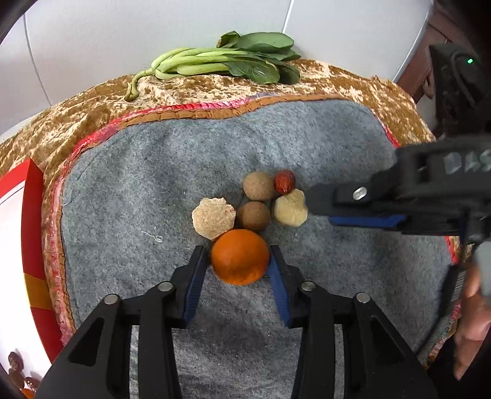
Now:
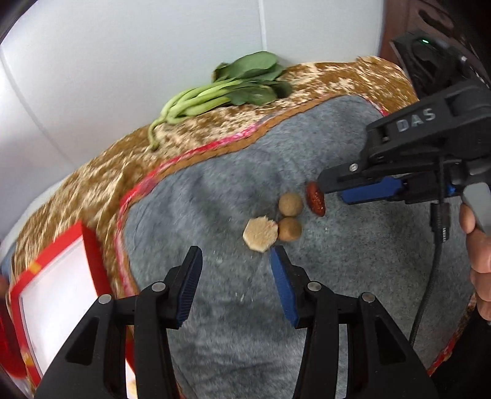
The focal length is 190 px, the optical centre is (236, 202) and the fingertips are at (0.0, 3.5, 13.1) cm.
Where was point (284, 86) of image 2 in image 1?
[291, 72]
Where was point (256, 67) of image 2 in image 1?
[267, 43]
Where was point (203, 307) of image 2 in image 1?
[129, 292]
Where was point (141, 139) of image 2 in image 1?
[121, 87]
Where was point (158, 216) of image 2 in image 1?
[105, 169]
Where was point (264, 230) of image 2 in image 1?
[218, 215]
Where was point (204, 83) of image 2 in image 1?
[207, 47]
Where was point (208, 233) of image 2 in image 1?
[153, 203]
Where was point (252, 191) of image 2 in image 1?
[220, 167]
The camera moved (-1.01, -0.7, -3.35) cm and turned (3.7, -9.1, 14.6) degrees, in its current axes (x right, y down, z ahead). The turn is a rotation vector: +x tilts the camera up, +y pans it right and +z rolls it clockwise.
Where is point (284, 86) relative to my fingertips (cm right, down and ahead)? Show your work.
In image 1: (291, 72)
Lens distortion: too large to triangulate
Estimated depth ≈ 23.1 cm
Right of the camera ≈ 7.0 cm
Down from the camera ≈ -16.7 cm
From the fingertips = (right, down, depth) - fingertips = (7.0, -16.7, 23.1) - (0.0, 3.5, 13.1) = (7.0, -20.2, 10.0) cm
Between the fingers? no
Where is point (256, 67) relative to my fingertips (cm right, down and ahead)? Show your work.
In image 1: (267, 43)
Lens distortion: too large to triangulate
Estimated depth ≈ 22.0 cm
Right of the camera ≈ 2.9 cm
Down from the camera ≈ -19.2 cm
From the fingertips = (right, down, depth) - fingertips = (2.9, -19.2, 22.0) - (0.0, 3.5, 13.1) = (2.9, -22.7, 8.9) cm
Between the fingers? no
